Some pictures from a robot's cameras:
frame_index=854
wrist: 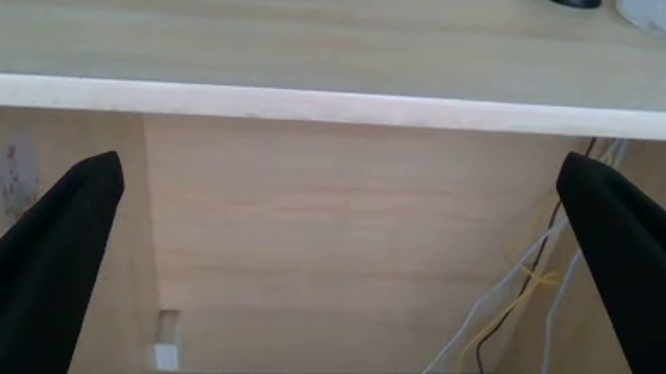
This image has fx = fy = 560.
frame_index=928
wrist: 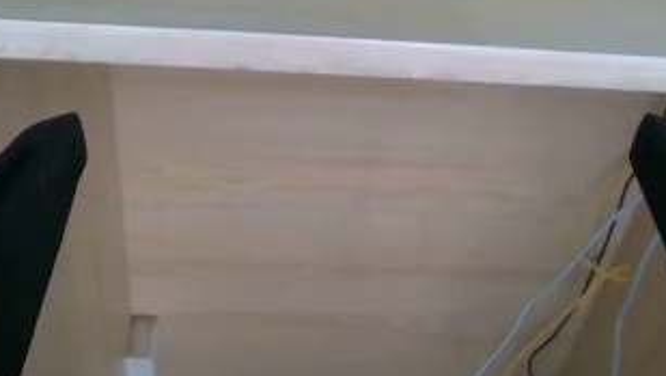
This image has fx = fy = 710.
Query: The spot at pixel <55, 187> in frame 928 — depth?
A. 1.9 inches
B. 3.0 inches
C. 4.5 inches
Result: C.
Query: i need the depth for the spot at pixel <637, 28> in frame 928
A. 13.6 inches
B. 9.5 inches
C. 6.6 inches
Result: A.
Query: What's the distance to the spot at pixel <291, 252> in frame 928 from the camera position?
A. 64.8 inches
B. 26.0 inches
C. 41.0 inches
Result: C.
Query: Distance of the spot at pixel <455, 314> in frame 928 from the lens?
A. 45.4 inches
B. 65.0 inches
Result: A.
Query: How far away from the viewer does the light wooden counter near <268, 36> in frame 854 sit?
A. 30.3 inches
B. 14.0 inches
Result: B.
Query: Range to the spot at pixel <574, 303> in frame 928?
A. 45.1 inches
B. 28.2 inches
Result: A.
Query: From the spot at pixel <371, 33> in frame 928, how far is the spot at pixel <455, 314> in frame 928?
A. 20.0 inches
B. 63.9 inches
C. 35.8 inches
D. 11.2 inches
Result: C.
